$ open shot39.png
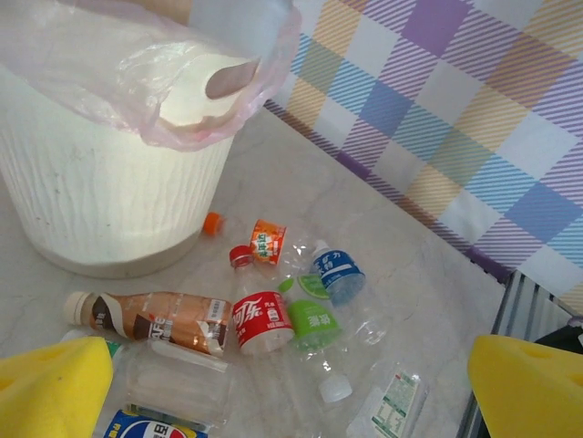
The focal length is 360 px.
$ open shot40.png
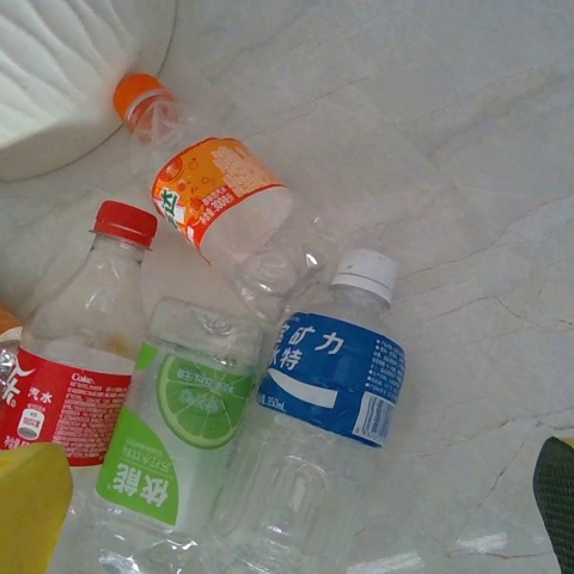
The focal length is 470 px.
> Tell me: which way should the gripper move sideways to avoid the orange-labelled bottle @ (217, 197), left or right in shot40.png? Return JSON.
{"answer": "right"}
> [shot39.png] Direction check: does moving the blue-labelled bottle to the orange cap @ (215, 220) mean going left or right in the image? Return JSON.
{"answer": "left"}
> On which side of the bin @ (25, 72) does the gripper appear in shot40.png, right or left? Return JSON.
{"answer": "right"}
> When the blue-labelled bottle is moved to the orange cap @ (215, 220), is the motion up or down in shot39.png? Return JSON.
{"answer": "up"}
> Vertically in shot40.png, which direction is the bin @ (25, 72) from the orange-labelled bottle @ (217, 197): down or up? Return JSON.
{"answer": "up"}
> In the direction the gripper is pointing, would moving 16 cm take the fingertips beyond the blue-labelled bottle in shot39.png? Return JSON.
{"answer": false}
